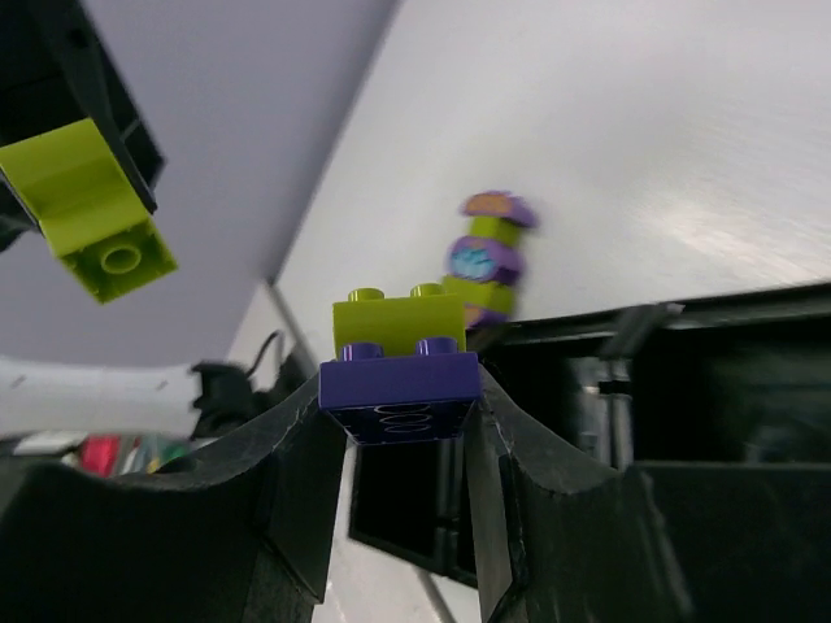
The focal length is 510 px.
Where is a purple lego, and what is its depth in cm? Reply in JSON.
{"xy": [420, 396], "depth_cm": 10.1}
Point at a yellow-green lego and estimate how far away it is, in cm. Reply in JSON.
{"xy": [65, 174], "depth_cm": 17.1}
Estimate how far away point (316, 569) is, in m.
0.101
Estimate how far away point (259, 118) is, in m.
0.732
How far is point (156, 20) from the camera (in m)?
0.619
